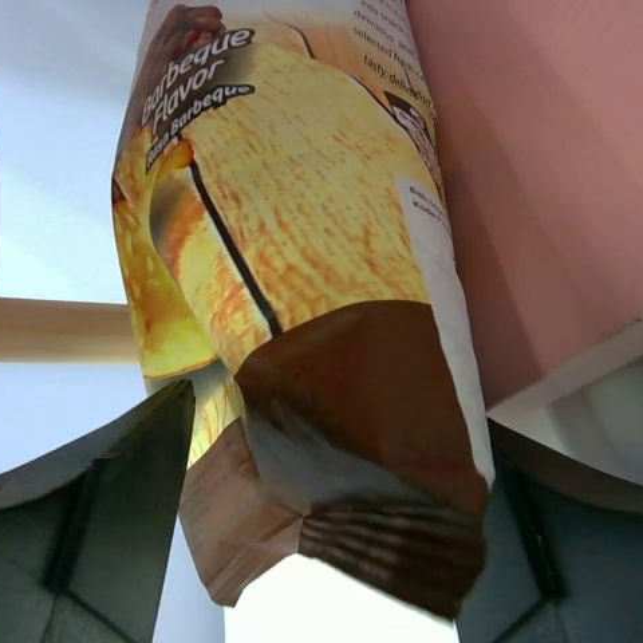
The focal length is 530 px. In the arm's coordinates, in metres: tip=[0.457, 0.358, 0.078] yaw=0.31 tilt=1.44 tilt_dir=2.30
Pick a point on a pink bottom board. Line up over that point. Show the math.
Pink bottom board: pixel (586, 174)
Where the gripper would land: (415, 399)
Gap right in the picture: about 0.073 m
Gap up in the picture: about 0.034 m
Picture right, in the arm's axes = (cos(yaw), sin(yaw)) = (cos(0.31), sin(0.31)) = (0.952, 0.305)
Picture up, in the arm's axes = (-sin(yaw), cos(yaw)) = (-0.305, 0.952)
Move = gap right * picture right + gap up * picture up = 0.073 * (0.952, 0.305) + 0.034 * (-0.305, 0.952) = (0.059, 0.055) m
Target = tip + move = (0.457, 0.358) + (0.059, 0.055) = (0.516, 0.413) m
Distance to move = sqrt(0.059^2 + 0.055^2) = 0.081 m
Lined up before moving (within 0.02 m)? 0.081 >= 0.02, so no
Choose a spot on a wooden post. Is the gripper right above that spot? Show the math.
Wooden post: pixel (48, 327)
Where the gripper would land: (415, 399)
Gap right in the picture: about -0.107 m
Gap up in the picture: about 0.042 m
Picture right, in the arm's axes = (cos(yaw), sin(yaw)) = (cos(0.31), sin(0.31)) = (0.952, 0.305)
Picture up, in the arm's axes = (-sin(yaw), cos(yaw)) = (-0.305, 0.952)
Move = gap right * picture right + gap up * picture up = -0.107 * (0.952, 0.305) + 0.042 * (-0.305, 0.952) = (-0.115, 0.007) m
Target = tip + move = (0.457, 0.358) + (-0.115, 0.007) = (0.342, 0.365) m
Distance to move = sqrt((-0.115)^2 + 0.007^2) = 0.115 m
Lined up (within 0.02 m)? 0.115 >= 0.02, so no
